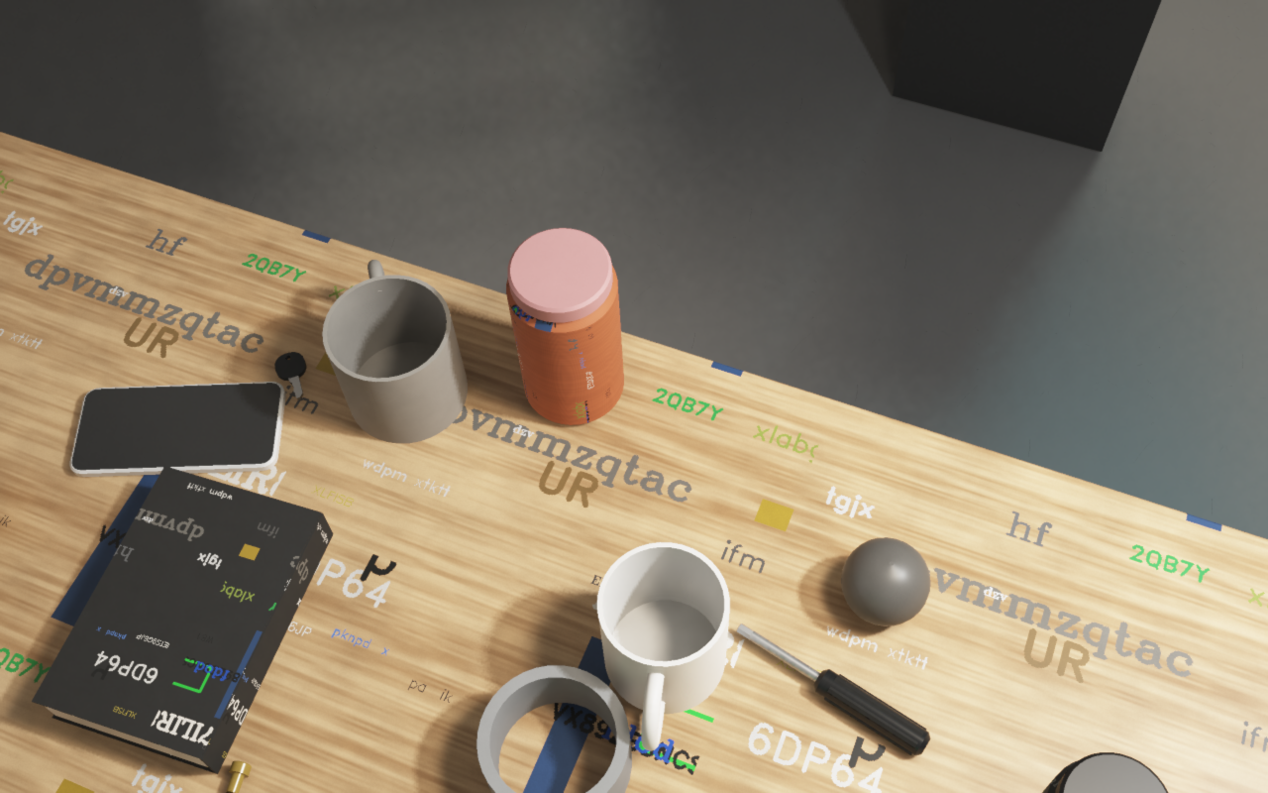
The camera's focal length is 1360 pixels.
Query: Find the distance between the jar at pixel (567, 325) and the phone at pixel (178, 429).
A) 128 millimeters
B) 200 millimeters
C) 485 millimeters
D) 311 millimeters
Result: D
Query: Please tell me the depth of the phone at pixel (178, 429) as seen from the camera.
A) 618 millimeters
B) 976 millimeters
Result: B
Query: Estimate the distance from the camera to the ball at pixel (886, 581).
A) 1277 millimeters
B) 851 millimeters
C) 567 millimeters
Result: B
Query: Which object, the surface at (625, 304) or the surface at (894, 578), has more distance to the camera?
A) the surface at (894, 578)
B) the surface at (625, 304)
Result: B
Query: depth from camera for the jar at pixel (567, 325)
A) 110 millimeters
B) 220 millimeters
C) 868 millimeters
D) 437 millimeters
Result: C
Query: The surface at (720, 410) vs the surface at (700, 760): how much deeper into the scene is the first?
A) 130 millimeters
B) 74 millimeters
C) 394 millimeters
D) 226 millimeters
Result: A
Query: the depth at the screwdriver at pixel (853, 700)?
A) 404 millimeters
B) 1786 millimeters
C) 850 millimeters
Result: C
Query: Would you say the surface at (414, 336) or the surface at (673, 553) is farther from the camera?
A) the surface at (414, 336)
B) the surface at (673, 553)
Result: A
